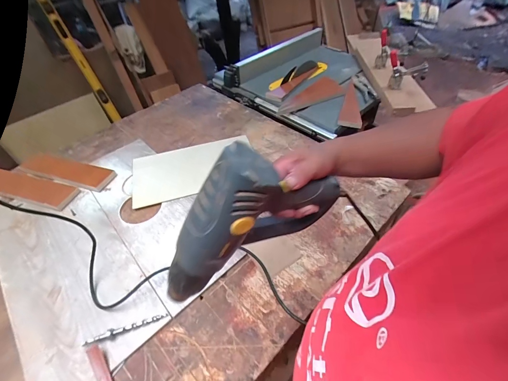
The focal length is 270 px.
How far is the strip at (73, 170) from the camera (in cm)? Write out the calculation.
Opposite edges: (24, 161), (110, 182)
True size ≈ 28.2 cm
Apparent size = √((110 − 24)² + (182 − 161)²) = 89 px
Depth = focal length × true size / apparent size = 270 × 28.2 / 89 = 85.6 cm
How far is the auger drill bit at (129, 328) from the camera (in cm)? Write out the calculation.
Opposite edges: (85, 340), (168, 316)
True size ≈ 16.7 cm
Apparent size = √((168 − 85)² + (340 − 316)²) = 86 px
Depth = focal length × true size / apparent size = 270 × 16.7 / 86 = 52.4 cm
